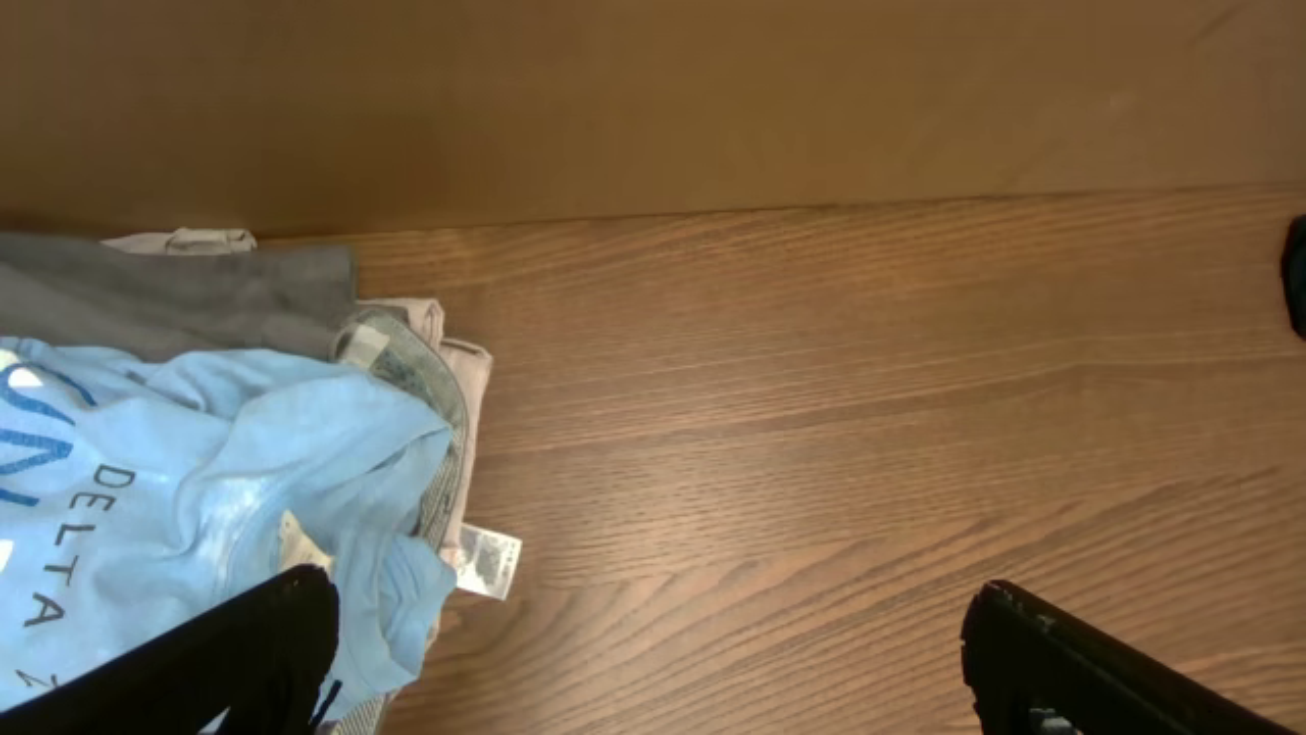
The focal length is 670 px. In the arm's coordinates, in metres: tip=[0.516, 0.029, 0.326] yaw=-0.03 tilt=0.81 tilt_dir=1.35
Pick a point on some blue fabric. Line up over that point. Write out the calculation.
Blue fabric: pixel (160, 456)
Where the gripper would land: (547, 602)
Error right in the picture: about -0.174 m
Error up in the picture: about 0.058 m
Picture right, in the arm's axes = (cos(yaw), sin(yaw)) = (cos(-0.03), sin(-0.03)) = (1.000, -0.030)
Picture up, in the arm's axes = (-sin(yaw), cos(yaw)) = (0.030, 1.000)
Move = error right * picture right + error up * picture up = -0.174 * (1.000, -0.030) + 0.058 * (0.030, 1.000) = (-0.172, 0.063) m
New position = tip + move = (0.516, 0.029) + (-0.172, 0.063) = (0.344, 0.092) m
Distance to move = sqrt((-0.172)^2 + 0.063^2) = 0.183 m
Lined up already (within 0.02 m)? 0.183 >= 0.02, so no
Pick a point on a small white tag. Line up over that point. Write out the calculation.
Small white tag: pixel (492, 550)
Where the gripper would land: (547, 602)
Error right in the picture: about -0.035 m
Error up in the picture: about 0.030 m
Picture right, in the arm's axes = (cos(yaw), sin(yaw)) = (cos(-0.03), sin(-0.03)) = (1.000, -0.030)
Picture up, in the arm's axes = (-sin(yaw), cos(yaw)) = (0.030, 1.000)
Move = error right * picture right + error up * picture up = -0.035 * (1.000, -0.030) + 0.030 * (0.030, 1.000) = (-0.034, 0.031) m
New position = tip + move = (0.516, 0.029) + (-0.034, 0.031) = (0.482, 0.060) m
Distance to move = sqrt((-0.034)^2 + 0.031^2) = 0.046 m
Lined up already (within 0.02 m)? 0.046 >= 0.02, so no
